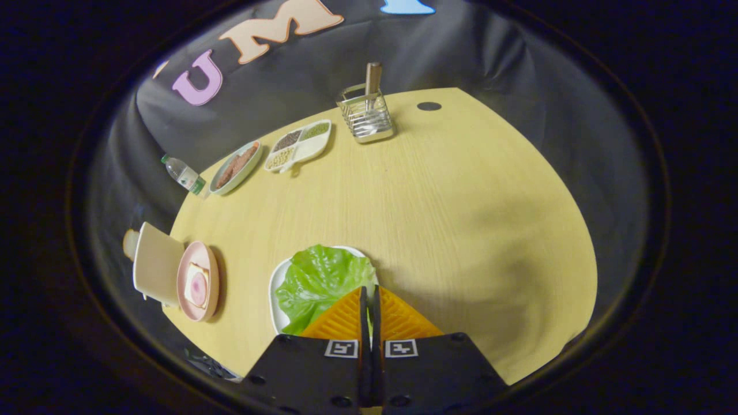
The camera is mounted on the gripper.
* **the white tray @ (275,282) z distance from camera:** 20.6 cm
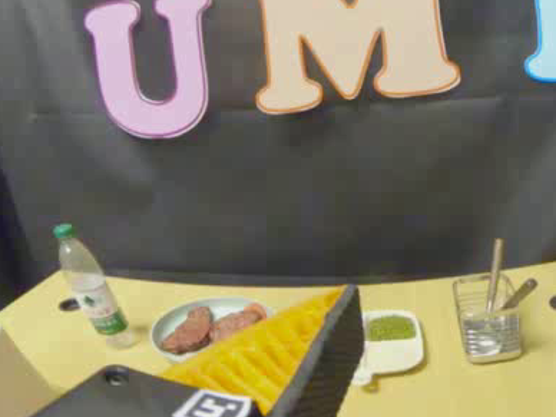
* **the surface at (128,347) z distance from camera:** 72.4 cm
